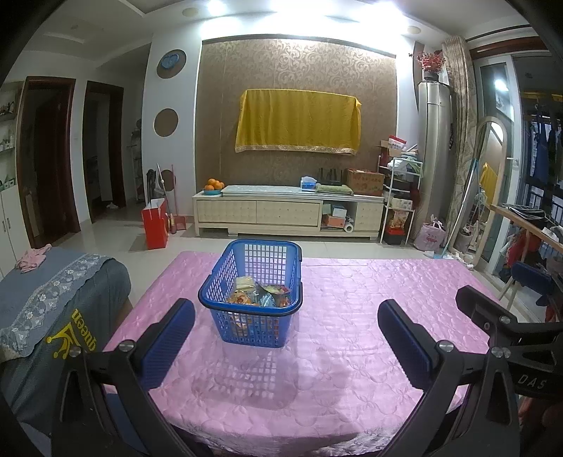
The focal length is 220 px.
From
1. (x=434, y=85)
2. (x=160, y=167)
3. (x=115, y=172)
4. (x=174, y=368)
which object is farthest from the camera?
(x=115, y=172)

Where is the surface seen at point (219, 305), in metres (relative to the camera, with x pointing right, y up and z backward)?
(-0.106, -0.113, -0.326)

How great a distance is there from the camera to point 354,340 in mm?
413

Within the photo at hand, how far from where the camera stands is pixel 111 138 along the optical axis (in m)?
2.440

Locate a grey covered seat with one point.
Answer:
(53,299)

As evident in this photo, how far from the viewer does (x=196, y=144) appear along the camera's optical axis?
6.432 feet

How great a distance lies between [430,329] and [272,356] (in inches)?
15.54

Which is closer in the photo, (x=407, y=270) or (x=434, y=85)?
(x=407, y=270)

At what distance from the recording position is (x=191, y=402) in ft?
0.831

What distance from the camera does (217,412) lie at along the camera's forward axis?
24.6 cm

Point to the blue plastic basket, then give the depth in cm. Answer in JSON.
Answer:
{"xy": [253, 327], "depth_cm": 35.7}

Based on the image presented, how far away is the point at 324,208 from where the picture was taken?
1906 mm

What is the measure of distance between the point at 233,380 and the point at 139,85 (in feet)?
12.881

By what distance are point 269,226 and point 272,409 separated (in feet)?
5.550

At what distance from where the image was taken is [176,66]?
153.4cm

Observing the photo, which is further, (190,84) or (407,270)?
(190,84)

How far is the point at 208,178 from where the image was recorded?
83.04 inches

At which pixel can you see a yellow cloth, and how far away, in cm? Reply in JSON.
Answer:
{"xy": [299, 121], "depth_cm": 182.0}

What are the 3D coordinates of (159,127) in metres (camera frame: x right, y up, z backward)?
(-1.343, 1.164, -1.807)

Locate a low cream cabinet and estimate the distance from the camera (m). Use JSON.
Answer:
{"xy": [260, 211], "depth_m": 1.855}

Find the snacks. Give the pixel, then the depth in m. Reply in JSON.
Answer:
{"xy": [262, 294], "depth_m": 0.451}

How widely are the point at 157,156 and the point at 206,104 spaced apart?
76.4 centimetres

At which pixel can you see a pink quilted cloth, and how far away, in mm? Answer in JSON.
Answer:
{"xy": [352, 299], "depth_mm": 548}
